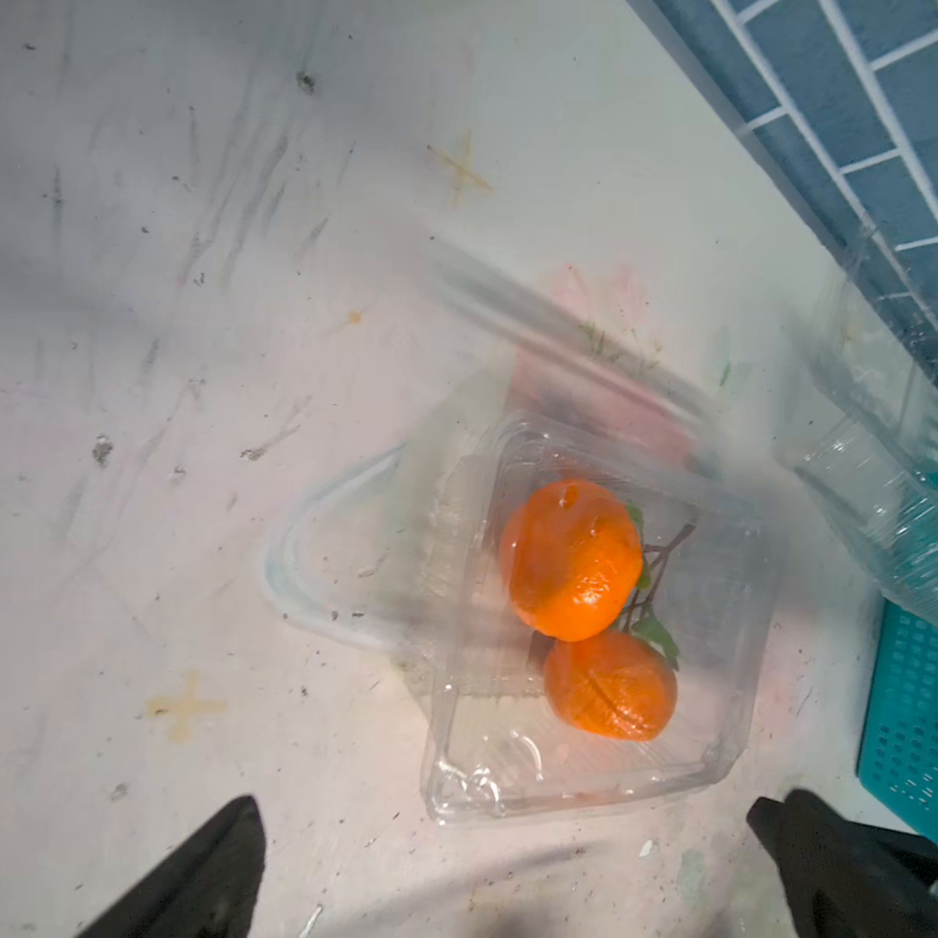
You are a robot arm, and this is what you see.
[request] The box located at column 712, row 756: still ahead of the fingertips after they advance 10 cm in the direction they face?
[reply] yes
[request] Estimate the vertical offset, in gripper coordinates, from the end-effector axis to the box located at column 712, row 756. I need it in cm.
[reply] 22.6 down
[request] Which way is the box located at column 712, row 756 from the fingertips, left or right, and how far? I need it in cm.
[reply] 13.4 to the right
